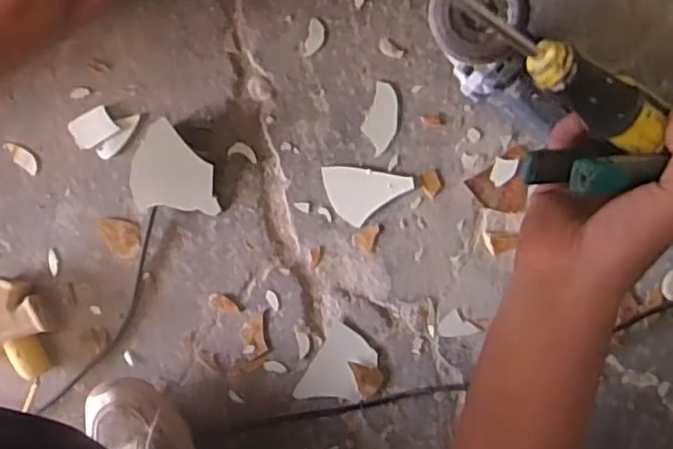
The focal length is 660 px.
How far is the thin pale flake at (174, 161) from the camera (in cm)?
70.2
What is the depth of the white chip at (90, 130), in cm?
72.0
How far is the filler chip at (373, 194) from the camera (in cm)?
71.2
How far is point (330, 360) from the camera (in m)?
0.727
